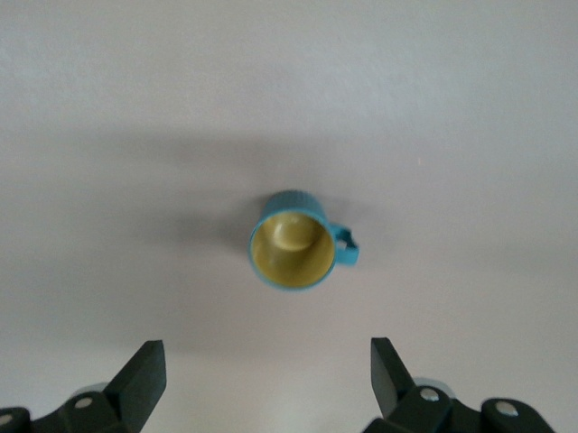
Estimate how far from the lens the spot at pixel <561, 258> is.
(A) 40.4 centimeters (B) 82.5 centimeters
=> (A)
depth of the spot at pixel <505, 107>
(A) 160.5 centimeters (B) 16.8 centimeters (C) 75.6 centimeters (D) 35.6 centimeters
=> (D)
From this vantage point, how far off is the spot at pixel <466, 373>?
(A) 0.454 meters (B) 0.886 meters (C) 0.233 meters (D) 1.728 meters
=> (A)
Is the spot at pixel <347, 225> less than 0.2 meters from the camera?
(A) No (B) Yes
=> (A)
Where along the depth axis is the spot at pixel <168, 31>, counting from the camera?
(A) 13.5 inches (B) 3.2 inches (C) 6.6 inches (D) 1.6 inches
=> (A)
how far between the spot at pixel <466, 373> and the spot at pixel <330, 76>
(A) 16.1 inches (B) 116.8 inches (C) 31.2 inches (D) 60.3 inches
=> (A)
